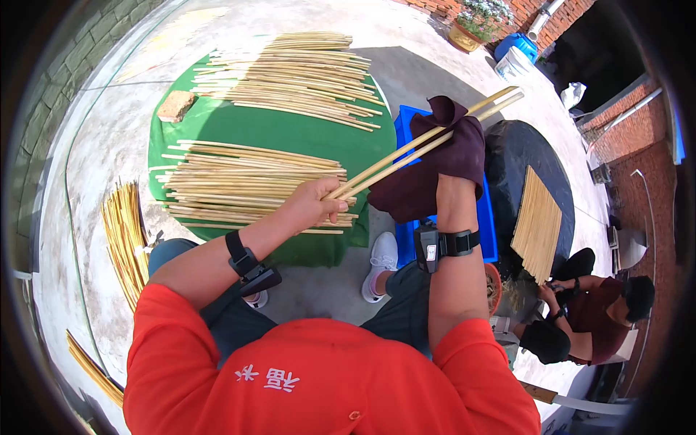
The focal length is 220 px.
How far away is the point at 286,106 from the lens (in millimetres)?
628

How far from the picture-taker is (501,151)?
829 mm

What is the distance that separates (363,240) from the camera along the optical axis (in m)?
0.804

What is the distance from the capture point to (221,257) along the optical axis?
258 mm

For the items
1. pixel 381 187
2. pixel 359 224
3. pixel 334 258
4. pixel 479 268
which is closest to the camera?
pixel 479 268

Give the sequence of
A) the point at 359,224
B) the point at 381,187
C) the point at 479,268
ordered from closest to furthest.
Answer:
the point at 479,268
the point at 381,187
the point at 359,224

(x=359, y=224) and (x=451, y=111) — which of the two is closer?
(x=451, y=111)

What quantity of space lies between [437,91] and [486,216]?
812 mm

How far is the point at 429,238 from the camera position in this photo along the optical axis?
0.297 m

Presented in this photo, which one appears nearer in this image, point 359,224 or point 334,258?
point 334,258

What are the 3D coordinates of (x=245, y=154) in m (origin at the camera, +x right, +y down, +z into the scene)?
(-0.290, -0.169, 0.558)

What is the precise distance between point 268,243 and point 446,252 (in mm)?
255

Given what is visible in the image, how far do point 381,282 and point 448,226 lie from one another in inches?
17.44

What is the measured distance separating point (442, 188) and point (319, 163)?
38.8 centimetres

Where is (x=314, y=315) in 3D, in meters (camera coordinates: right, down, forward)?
(-0.122, 0.350, 0.716)

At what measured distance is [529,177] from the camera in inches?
31.60

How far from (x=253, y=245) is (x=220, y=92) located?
2.094 ft

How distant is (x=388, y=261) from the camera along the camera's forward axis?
2.435ft

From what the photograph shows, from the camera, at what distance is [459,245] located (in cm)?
28.9

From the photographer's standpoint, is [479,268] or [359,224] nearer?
[479,268]

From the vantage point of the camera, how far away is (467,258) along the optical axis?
28.5 cm

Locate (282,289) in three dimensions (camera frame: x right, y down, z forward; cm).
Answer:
(-23.0, 25.8, 71.3)

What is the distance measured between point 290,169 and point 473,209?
460mm
